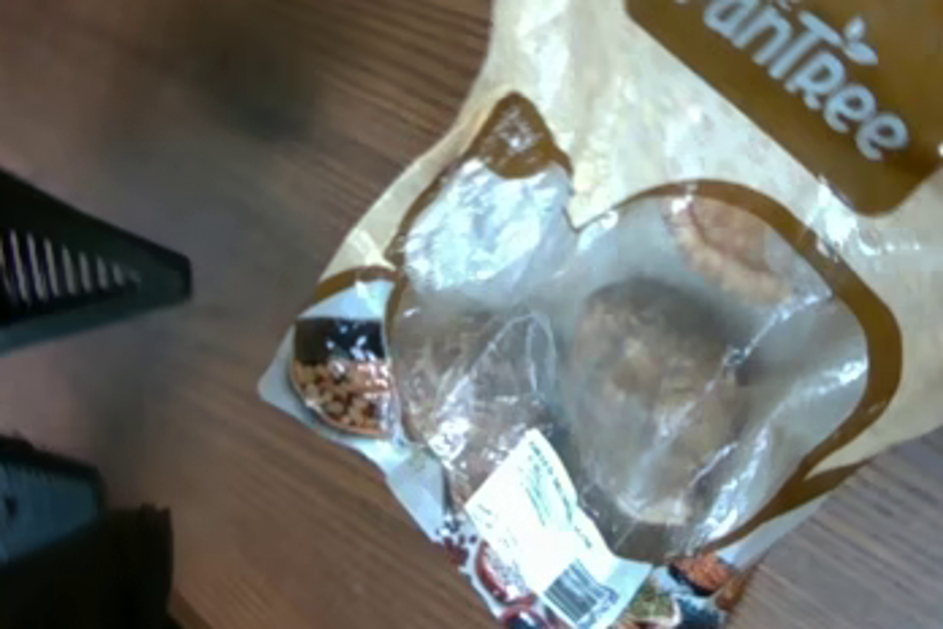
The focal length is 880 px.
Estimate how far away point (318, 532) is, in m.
0.345
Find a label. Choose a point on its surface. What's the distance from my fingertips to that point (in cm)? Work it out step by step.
Where the fingertips would meet: pixel (565, 558), depth ≈ 9.5 cm
Label: pixel (535, 527), depth ≈ 22.3 cm
Ahead = object depth − fingertip depth = 22.3 − 9.5 = 12.8 cm
Right of the fingertips ≈ -0.8 cm
Down from the fingertips ≈ 3.9 cm
Straight-line distance = √(ahead² + right² + down²) = √(12.8² + (-0.8)² + 3.9²) = 13.4 cm
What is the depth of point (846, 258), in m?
0.166
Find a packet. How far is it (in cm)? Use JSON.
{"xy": [890, 126], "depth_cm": 15.9}
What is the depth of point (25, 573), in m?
0.075
